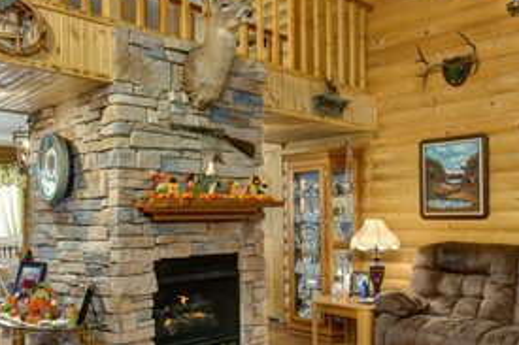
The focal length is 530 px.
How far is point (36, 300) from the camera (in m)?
3.24
